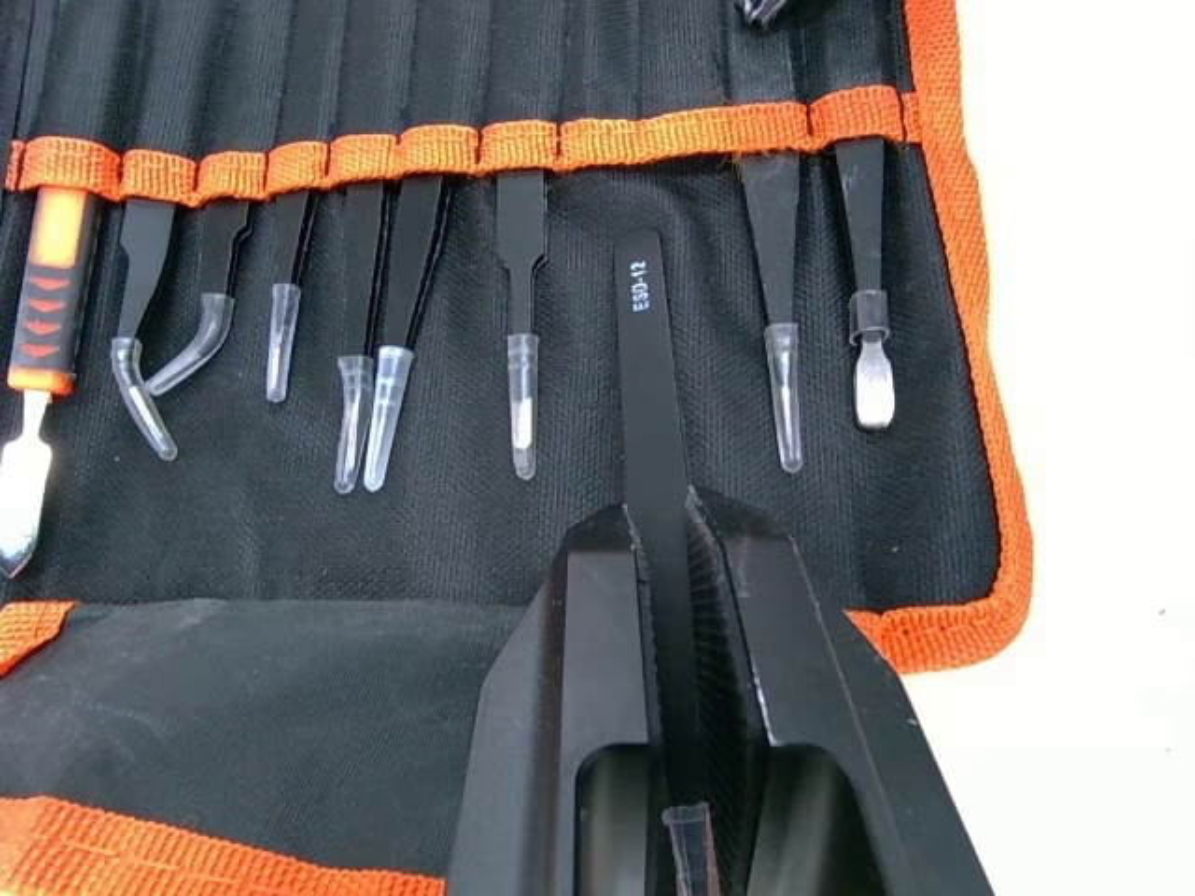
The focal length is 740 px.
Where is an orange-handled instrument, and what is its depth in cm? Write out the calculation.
Position in the image: (56, 266)
Edge pixels: (11, 576), (69, 188)
Size in the image = √((69 − 11)² + (576 − 188)²) = 392 px
Physical size ≈ 8.0 cm
Depth = focal length × physical size / size in the image = 740 × 8.0 / 392 = 15.1 cm
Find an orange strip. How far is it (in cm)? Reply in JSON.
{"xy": [64, 848], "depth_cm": 10.4}
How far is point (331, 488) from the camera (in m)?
0.14
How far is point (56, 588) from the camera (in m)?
0.14
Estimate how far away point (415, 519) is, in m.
0.13
